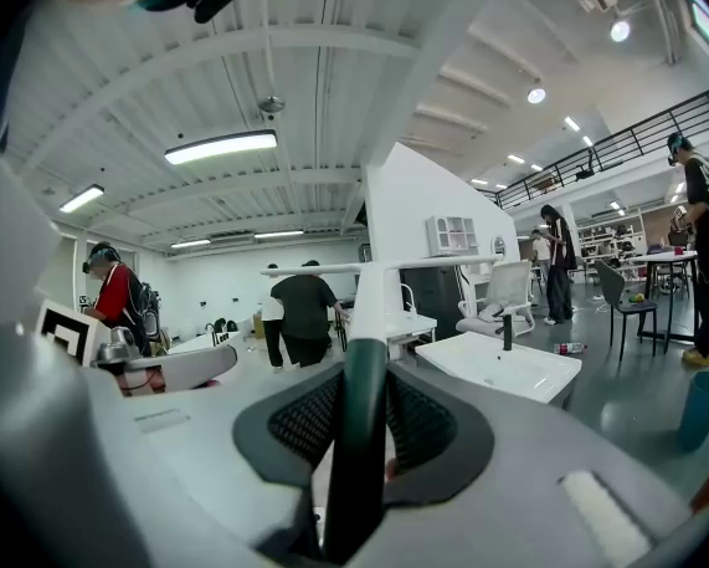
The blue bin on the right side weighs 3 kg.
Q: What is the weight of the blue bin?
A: The blue bin weighs 3 kg.
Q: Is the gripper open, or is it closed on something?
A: It looks closed around a dark green, pole-like object.
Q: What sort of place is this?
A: A large indoor workshop or lab space
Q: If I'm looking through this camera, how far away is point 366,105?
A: 1.36 m.
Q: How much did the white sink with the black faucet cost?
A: The photo can't tell me what the sink cost.
